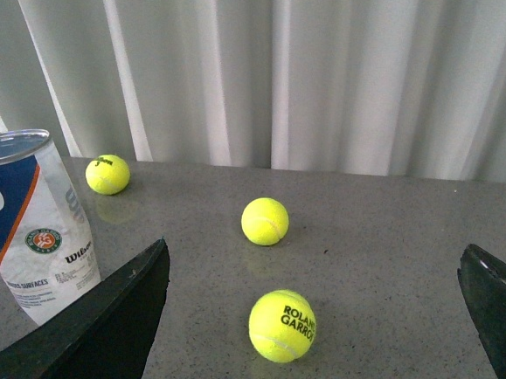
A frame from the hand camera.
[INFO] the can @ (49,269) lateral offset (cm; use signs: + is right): -21.3
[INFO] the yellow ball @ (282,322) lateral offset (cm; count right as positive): -0.6
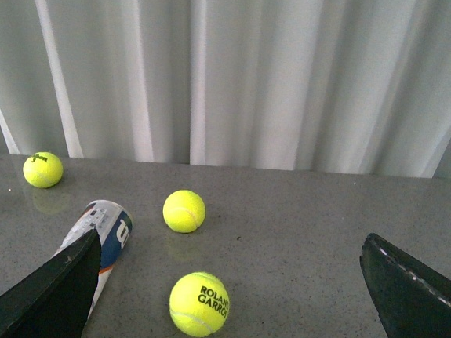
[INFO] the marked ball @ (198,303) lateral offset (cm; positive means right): -1.0
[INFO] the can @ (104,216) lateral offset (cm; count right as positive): -13.9
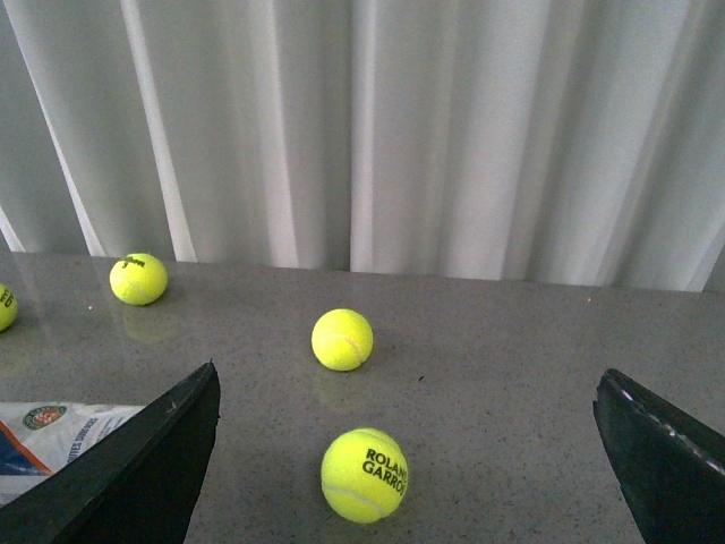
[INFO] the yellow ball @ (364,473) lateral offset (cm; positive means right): -0.7
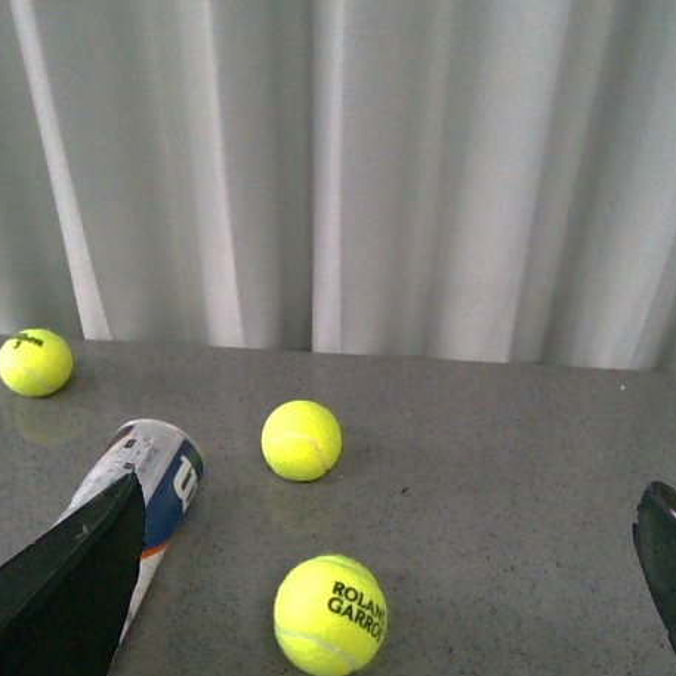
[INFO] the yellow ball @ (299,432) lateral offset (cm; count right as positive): -3.5
